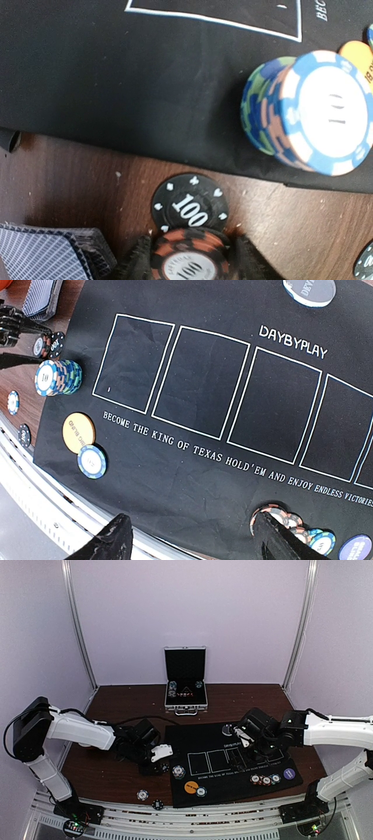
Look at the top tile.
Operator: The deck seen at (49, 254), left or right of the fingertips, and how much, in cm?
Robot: 7.0 cm to the left
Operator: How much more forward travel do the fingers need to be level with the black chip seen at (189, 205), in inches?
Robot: ~0.3 in
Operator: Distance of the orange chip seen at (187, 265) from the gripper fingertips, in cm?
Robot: ~1.5 cm
